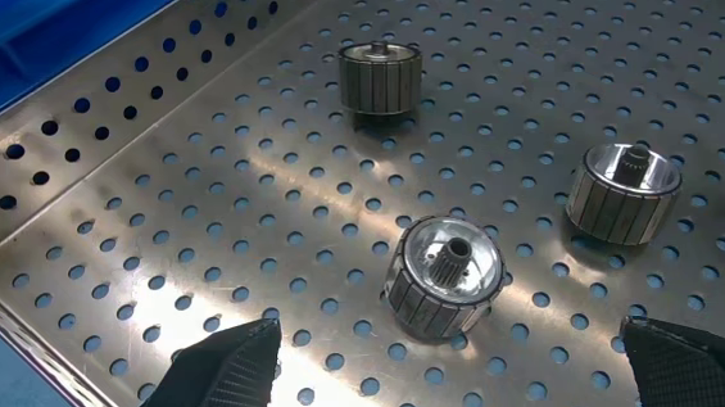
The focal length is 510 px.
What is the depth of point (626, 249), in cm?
21.2
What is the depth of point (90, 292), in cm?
20.4
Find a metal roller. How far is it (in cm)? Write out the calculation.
Location: (626, 186)
Edge pixels: (576, 170), (666, 215)
Apparent span = √((666 - 576)² + (215 - 170)²) = 101 px
Real span ≈ 3.8 cm
Distance = focal length × real span / apparent span = 510 × 3.8 / 101 = 19.2 cm
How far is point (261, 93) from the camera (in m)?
0.26
